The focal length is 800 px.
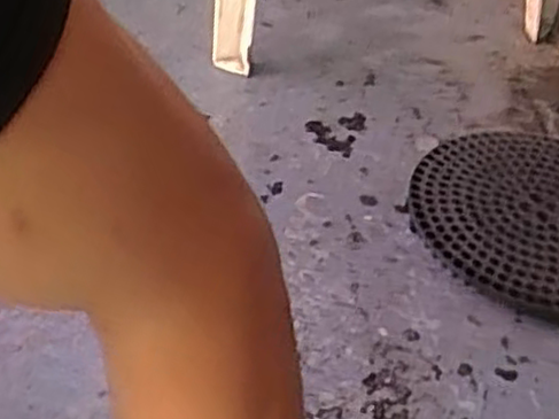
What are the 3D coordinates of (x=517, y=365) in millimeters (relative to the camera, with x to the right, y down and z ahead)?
(211, 138, 716)

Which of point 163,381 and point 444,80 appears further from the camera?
point 444,80

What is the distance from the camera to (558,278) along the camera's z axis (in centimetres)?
75.3

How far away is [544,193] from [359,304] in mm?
244

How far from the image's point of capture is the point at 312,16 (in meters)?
1.161

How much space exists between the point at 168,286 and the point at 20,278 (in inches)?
1.84

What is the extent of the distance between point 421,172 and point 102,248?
2.213ft

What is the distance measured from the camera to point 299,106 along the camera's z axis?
97.6 cm

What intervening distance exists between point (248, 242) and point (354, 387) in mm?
424

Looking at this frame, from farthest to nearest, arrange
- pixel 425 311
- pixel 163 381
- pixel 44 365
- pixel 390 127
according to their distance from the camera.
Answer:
pixel 390 127
pixel 425 311
pixel 44 365
pixel 163 381

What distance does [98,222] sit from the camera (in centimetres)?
23.1

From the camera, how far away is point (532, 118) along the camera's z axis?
39.33 inches

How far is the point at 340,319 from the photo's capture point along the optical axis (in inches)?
29.00

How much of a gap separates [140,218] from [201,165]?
0.034m

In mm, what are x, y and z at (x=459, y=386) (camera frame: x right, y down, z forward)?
(155, 152, 695)

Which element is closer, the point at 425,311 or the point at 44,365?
the point at 44,365

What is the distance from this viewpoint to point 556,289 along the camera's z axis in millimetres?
744

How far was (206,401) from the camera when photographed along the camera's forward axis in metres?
0.269

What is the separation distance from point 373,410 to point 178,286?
1.471ft

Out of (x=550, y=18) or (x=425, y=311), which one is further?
(x=550, y=18)

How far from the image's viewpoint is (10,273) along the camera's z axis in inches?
8.93

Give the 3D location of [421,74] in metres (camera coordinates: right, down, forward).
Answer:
(0.189, -0.180, 1.062)

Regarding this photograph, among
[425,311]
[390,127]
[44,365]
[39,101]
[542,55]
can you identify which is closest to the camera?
[39,101]
